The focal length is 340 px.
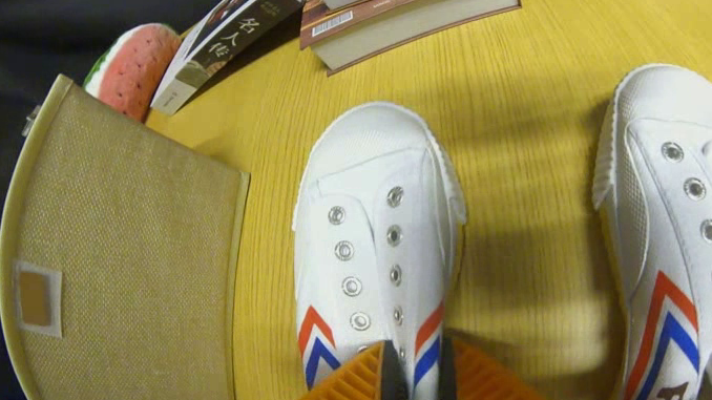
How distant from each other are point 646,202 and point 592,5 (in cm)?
21.5

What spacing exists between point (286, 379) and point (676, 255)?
0.800 feet

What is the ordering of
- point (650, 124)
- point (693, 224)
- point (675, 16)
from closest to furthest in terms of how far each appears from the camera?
point (693, 224), point (650, 124), point (675, 16)

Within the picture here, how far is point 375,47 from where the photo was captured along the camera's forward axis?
252 mm

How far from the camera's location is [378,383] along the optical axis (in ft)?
0.34

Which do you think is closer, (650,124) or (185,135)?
(650,124)

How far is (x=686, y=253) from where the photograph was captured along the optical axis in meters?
0.07

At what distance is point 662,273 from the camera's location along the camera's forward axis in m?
0.08

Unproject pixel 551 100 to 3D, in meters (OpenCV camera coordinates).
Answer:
(0.116, -0.072, 0.177)

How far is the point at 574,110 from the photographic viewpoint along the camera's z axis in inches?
6.60

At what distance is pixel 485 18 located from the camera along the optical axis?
8.81 inches

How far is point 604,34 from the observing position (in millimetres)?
170

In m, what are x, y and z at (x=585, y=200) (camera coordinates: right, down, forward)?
(0.118, -0.001, 0.151)

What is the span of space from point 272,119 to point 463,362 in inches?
10.56

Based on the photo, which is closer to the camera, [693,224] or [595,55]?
[693,224]

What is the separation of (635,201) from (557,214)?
0.200 feet

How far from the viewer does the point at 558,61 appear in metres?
0.18
